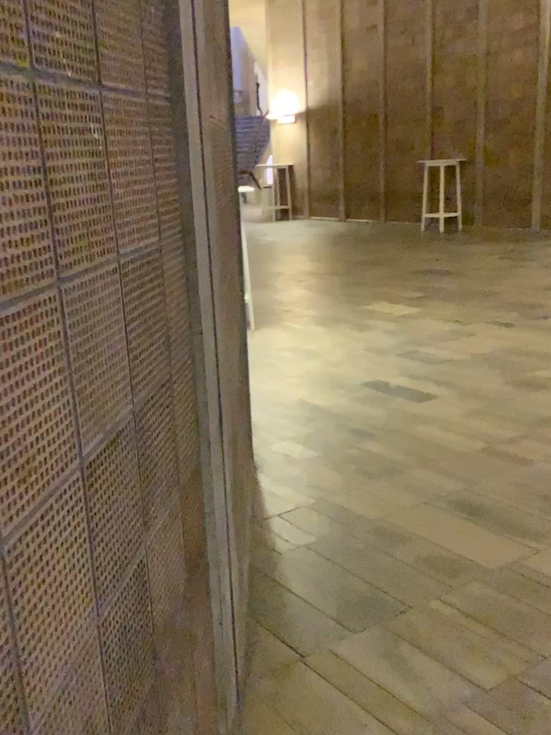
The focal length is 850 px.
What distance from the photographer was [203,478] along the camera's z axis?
6.34 ft

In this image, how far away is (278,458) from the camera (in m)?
4.12

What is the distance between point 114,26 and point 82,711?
1.03 metres

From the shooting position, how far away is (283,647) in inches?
102

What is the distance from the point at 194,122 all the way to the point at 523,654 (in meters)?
1.78

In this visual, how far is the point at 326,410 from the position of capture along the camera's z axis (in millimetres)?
4794

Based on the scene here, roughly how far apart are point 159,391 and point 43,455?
53 cm

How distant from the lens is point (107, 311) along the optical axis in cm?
132

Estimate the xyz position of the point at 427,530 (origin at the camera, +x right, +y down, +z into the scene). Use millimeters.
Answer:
(603, 651, 3342)

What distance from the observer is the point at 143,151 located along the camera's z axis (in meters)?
1.49

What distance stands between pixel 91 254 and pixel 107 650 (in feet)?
1.95

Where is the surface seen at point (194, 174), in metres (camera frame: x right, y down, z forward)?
(-0.17, -0.40, 1.77)

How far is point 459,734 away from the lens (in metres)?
2.16

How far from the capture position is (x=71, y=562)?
45.1 inches

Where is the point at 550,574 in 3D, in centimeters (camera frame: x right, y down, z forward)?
(97, 73, 295)

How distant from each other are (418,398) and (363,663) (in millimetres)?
2631

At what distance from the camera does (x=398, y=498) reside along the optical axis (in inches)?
144
